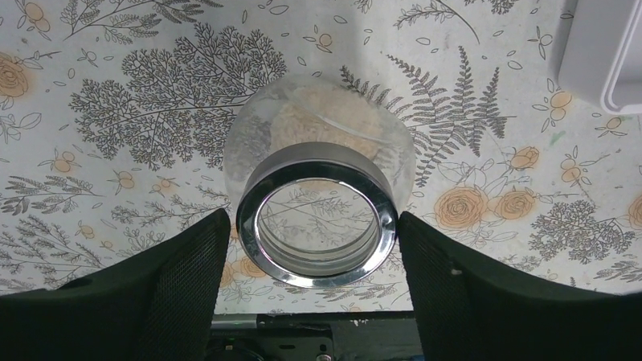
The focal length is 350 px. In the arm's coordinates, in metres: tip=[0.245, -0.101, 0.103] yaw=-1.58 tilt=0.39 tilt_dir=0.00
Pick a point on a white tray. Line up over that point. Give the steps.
White tray: pixel (610, 61)
Going straight down, the gripper lands at: (317, 131)
Gap right in the image ≈ 0.147 m
Gap up in the image ≈ 0.055 m
Image right, in the arm's axes = (cos(yaw), sin(yaw)) = (cos(-1.58), sin(-1.58)) = (-0.009, -1.000)
Image up, in the arm's axes = (-sin(yaw), cos(yaw)) = (1.000, -0.009)
Move = gap right × image right + gap up × image up = 0.147 × (-0.009, -1.000) + 0.055 × (1.000, -0.009) = (0.054, -0.147) m
Goal = tip + move = (0.245, -0.101) + (0.054, -0.147) = (0.299, -0.248) m
Length of the move = √(0.054² + (-0.147)²) = 0.157 m
Lined up before moving (within 0.02 m)? 0.157 ≥ 0.02, so no
